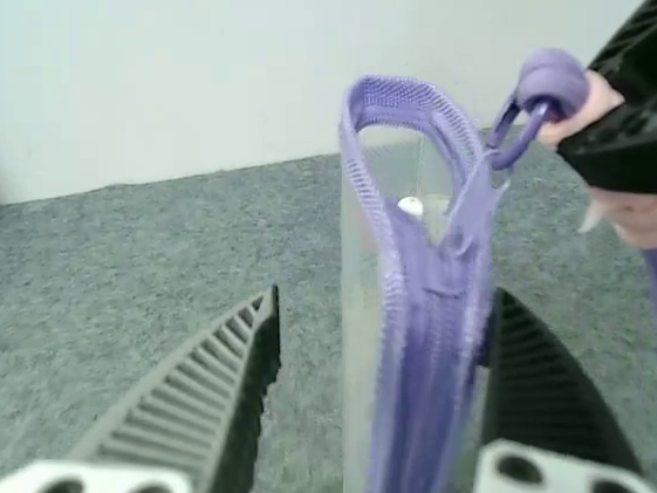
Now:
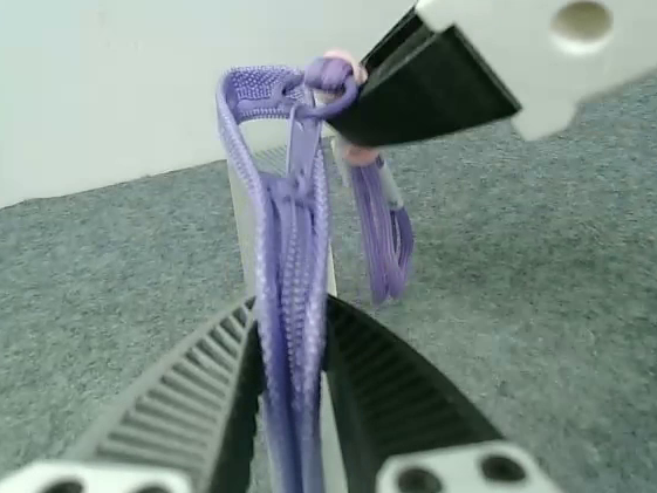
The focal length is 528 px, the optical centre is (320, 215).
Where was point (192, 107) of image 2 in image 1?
[269, 108]
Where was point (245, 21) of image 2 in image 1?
[327, 29]
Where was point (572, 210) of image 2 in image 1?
hidden
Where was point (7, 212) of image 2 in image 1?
[94, 195]
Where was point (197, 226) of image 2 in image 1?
[266, 223]
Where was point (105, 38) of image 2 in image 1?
[197, 39]
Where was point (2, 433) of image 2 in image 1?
[81, 398]
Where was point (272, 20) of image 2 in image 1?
[353, 29]
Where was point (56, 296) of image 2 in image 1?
[134, 277]
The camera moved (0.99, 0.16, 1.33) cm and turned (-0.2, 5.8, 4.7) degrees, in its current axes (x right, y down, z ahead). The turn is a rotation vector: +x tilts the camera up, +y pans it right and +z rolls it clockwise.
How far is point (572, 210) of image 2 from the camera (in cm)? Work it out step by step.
Match in image 1: hidden, so can't triangulate
Depth ≈ 44.9 cm
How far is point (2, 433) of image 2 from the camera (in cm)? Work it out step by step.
Match in image 1: (81, 398)
Lens distortion: small
With the camera's turn undone = (81, 398) rotated by (0.2, -5.8, -4.7) degrees = (31, 428)
Shift in x = 31 - 2 = 29 px
Pixels from centre = 31 - 320 = -289 px
Depth = (focal length × move right - pixels from centre × move ahead) / shift = (528 × 0.99 - (-289) × 1.33) / 29 = (522.72 - (-384.37)) / 29 = 907.09 / 29 = 31.3 cm
